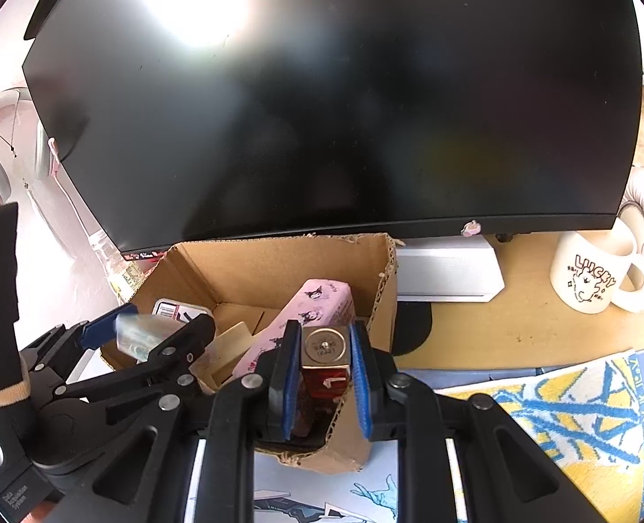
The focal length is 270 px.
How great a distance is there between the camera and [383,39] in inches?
4.54

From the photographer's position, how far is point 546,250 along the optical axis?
10.75 inches

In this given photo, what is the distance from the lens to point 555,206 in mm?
161

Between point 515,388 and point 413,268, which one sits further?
point 413,268

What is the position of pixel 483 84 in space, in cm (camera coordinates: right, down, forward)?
(9.8, -10.8, 11.9)

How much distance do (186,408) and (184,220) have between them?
0.757 ft

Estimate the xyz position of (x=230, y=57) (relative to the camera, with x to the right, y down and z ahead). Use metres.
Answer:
(-0.060, -0.133, 0.134)

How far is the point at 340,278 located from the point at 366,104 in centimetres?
14.4

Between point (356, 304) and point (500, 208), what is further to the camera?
point (356, 304)

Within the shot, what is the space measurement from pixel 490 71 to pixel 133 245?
0.419 metres

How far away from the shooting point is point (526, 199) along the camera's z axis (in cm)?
16.7

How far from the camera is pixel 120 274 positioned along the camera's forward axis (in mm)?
336

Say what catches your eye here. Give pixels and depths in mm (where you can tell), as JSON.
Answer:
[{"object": "white mug", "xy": [592, 275]}, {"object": "red block", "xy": [325, 381], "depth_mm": 108}]

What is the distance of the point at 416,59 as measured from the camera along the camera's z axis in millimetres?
120

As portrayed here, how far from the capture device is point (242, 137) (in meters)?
0.180

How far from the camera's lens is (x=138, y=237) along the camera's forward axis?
0.964 feet

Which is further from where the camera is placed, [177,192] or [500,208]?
[177,192]

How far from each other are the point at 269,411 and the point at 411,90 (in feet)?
0.573
